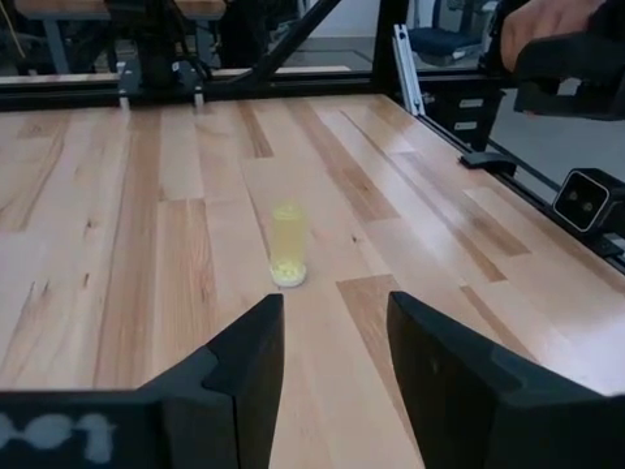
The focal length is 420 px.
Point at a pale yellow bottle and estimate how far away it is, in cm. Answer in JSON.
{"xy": [289, 227], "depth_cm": 28.3}
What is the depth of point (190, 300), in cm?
29.7
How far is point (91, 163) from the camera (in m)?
0.465
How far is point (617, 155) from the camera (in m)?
2.600
